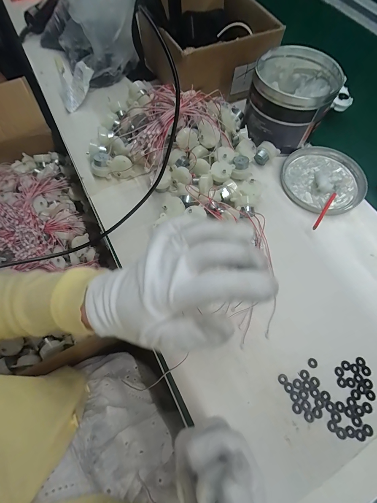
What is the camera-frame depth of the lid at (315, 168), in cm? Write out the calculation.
Edge pixels: (280, 180), (367, 181)
Physical span parallel to the image plane ~ 14.2 cm
Span in the image = sqrt((367 - 280)**2 + (181 - 180)**2) = 87 px
Focal length ~ 240 px
Distance from the camera = focal length * physical span / span in the image = 240 * 14.2 / 87 = 39.2 cm
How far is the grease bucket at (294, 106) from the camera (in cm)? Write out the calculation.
Edge pixels: (315, 49), (256, 145)
Physical span parallel to the image plane ~ 18.8 cm
Span in the image = sqrt((315 - 256)**2 + (145 - 49)**2) = 113 px
Distance from the camera = focal length * physical span / span in the image = 240 * 18.8 / 113 = 39.9 cm
